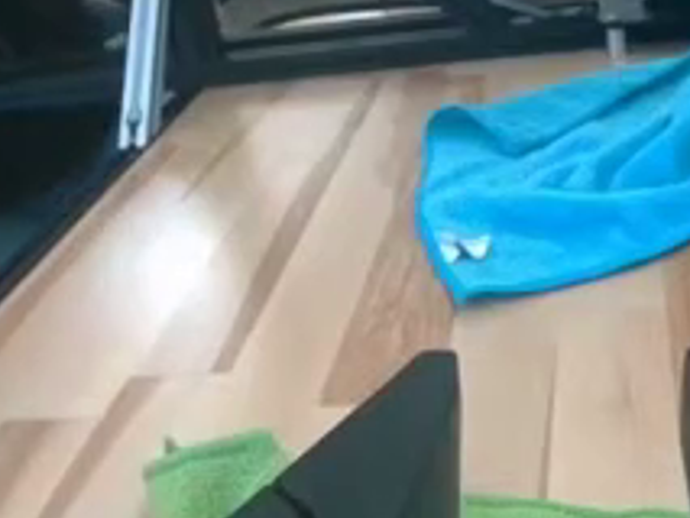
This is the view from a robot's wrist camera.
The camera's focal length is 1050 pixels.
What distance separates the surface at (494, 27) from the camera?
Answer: 74.7 centimetres.
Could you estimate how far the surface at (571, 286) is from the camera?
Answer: 44.7 centimetres.
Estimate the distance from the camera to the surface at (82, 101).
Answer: 83.0 centimetres.
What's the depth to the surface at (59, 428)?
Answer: 43.2 centimetres.
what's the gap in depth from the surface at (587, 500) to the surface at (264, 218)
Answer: 24.1 centimetres.
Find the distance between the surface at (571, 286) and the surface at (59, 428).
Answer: 21.6 centimetres.
